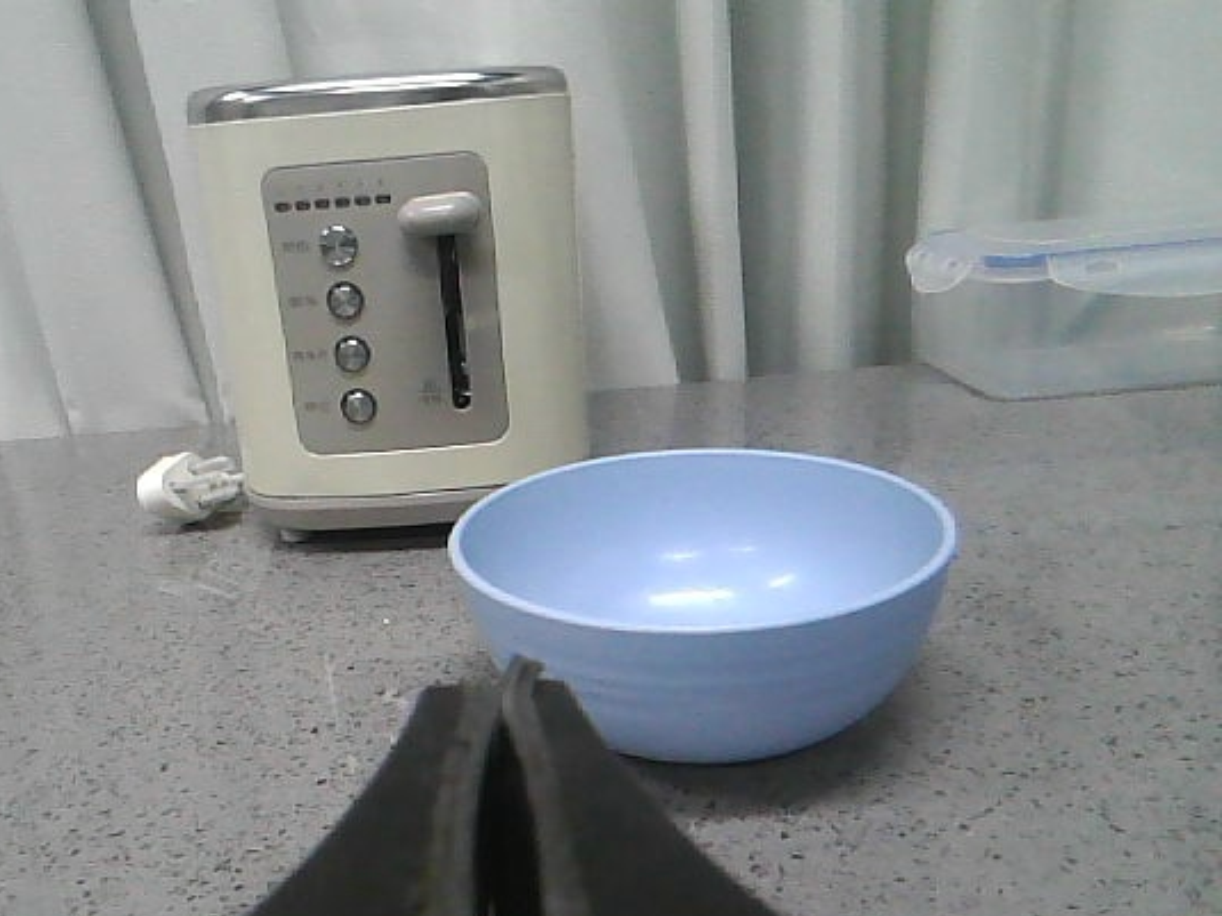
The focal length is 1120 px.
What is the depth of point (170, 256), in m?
0.679
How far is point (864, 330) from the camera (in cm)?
70.8
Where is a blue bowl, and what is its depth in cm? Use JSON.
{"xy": [727, 604], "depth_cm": 35.5}
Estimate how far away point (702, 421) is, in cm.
60.8
